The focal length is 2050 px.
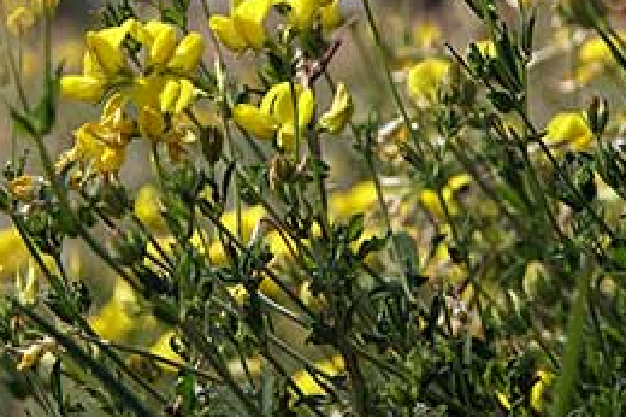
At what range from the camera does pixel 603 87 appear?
2799 mm

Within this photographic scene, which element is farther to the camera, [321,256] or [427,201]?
[427,201]

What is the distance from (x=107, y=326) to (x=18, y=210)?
0.66m

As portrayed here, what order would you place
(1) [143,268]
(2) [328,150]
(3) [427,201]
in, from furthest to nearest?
(2) [328,150]
(3) [427,201]
(1) [143,268]

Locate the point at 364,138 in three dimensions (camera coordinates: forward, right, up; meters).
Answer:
(1.79, 0.05, 0.06)

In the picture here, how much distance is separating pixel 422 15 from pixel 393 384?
5.17 ft

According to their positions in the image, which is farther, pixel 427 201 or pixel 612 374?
pixel 427 201

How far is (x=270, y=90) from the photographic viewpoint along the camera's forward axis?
1704mm

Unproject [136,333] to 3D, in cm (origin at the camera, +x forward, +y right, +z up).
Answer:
(248, -21, -15)

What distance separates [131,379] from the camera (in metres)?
1.78

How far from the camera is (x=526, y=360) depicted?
165cm

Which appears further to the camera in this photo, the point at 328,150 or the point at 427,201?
the point at 328,150

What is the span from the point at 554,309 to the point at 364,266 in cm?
16

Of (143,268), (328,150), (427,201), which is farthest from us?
(328,150)

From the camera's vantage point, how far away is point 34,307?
166 centimetres

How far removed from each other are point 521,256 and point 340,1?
305mm

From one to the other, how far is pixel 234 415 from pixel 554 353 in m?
0.29

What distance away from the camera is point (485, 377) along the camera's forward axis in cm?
165

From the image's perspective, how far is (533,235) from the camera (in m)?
1.51

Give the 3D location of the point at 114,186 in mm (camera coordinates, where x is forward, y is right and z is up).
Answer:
(1555, -151, 16)

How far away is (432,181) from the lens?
5.66 ft

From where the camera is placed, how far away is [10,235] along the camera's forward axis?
6.82 ft

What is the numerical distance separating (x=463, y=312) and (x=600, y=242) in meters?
0.17
